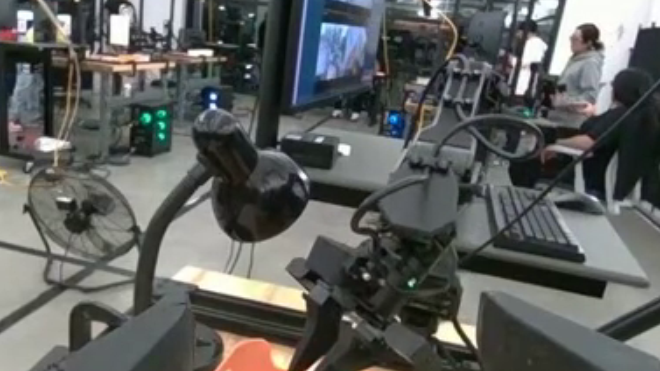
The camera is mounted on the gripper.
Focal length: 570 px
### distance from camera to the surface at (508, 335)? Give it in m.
0.096m

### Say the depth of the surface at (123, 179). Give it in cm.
453.2cm

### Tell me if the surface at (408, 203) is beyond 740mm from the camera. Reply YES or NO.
NO

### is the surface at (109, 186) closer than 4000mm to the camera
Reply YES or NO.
YES

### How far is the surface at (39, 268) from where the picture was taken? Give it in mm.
2873mm

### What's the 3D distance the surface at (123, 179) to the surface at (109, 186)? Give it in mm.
1848mm

